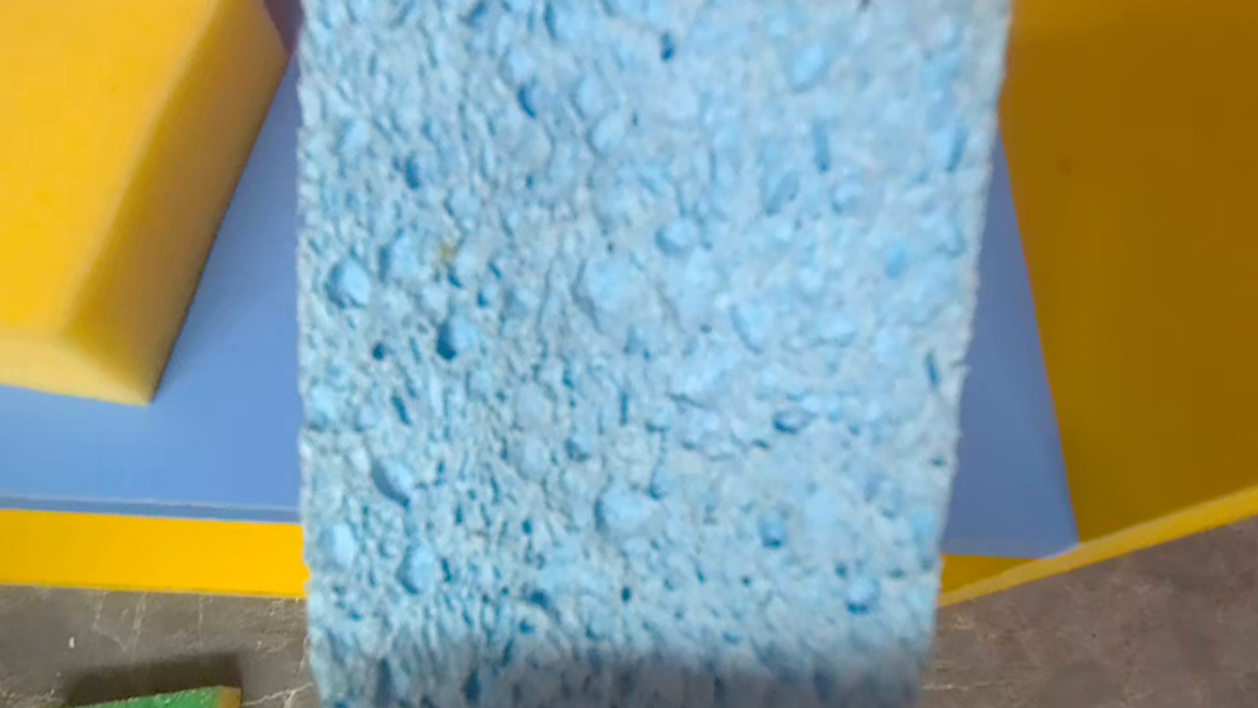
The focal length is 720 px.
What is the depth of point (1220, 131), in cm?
12.1
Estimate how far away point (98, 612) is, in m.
0.284
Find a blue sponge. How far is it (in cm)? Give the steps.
Pixel: (638, 283)
Endpoints: (301, 492), (943, 537)
Apparent size = √((943 − 301)² + (537 − 492)²) = 644 px
Real size ≈ 6.6 cm
Distance from the camera = focal length × real size ÷ apparent size = 720 × 6.6 ÷ 644 = 7.4 cm
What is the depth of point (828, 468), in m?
0.072
